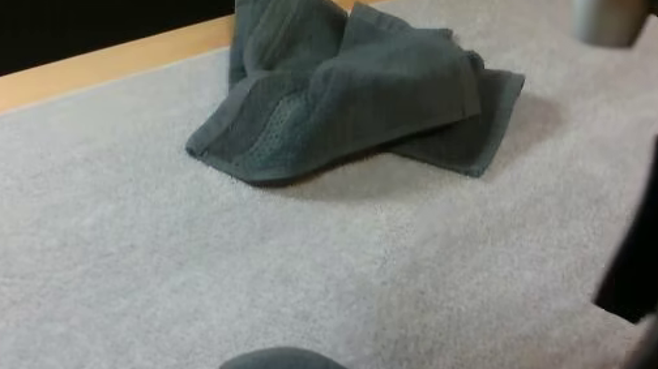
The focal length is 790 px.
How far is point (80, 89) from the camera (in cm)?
68.9
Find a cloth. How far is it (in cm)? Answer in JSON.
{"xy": [330, 85], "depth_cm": 59.2}
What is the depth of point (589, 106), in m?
0.691
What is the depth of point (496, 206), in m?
0.599
